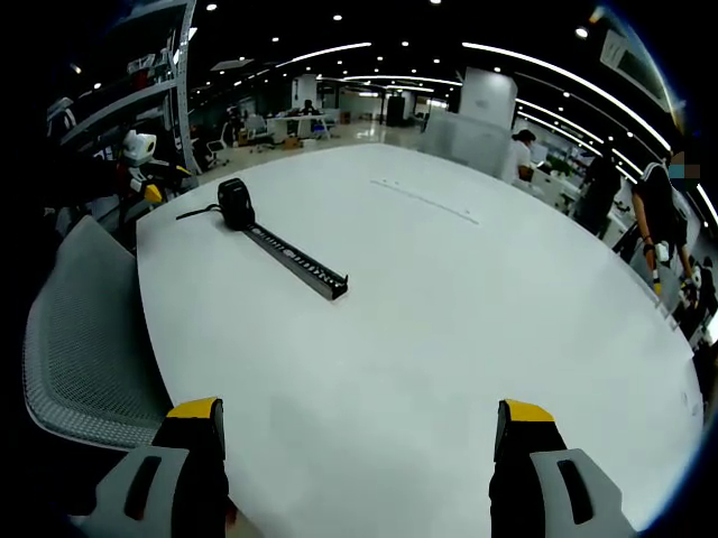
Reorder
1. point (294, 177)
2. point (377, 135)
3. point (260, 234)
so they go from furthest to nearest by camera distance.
point (377, 135) → point (294, 177) → point (260, 234)

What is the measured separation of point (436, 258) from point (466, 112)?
5.065 meters

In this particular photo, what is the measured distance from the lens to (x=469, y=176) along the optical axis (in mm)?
770

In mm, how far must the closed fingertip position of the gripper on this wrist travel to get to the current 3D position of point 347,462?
82

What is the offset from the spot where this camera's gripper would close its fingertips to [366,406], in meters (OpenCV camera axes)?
(0.000, 0.042, 0.061)

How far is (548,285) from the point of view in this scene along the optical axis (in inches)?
13.02

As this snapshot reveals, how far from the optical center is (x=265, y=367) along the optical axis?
8.07 inches

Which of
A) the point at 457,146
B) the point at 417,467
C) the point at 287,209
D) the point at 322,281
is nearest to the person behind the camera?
the point at 417,467

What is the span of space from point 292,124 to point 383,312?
4.604 metres

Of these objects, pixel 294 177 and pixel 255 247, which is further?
pixel 294 177

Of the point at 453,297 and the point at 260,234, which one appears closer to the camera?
the point at 453,297

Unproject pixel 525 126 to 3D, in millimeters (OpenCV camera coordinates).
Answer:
(3898, -3809, 3656)

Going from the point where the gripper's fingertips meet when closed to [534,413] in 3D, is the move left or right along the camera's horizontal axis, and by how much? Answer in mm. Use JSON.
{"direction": "right", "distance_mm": 74}

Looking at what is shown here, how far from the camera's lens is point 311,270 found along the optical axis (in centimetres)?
28.8

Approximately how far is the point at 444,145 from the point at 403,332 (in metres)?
1.104

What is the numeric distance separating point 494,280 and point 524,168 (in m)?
2.544

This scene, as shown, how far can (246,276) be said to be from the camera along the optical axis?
29.2 cm

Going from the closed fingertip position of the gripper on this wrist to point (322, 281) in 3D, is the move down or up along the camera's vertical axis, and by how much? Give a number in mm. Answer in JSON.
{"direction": "up", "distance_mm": 67}

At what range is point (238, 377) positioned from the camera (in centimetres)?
19.3

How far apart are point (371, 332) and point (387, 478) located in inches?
5.73

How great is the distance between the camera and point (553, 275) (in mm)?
356

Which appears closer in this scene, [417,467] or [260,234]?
[417,467]

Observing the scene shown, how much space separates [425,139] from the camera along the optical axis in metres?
1.016

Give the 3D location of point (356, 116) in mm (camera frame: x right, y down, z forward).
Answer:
(-130, -4258, 4840)

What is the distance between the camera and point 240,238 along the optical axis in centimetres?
35.8

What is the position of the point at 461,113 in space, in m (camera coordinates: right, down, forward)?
(2.023, -3.487, 3.554)

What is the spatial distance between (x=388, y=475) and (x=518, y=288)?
320 millimetres
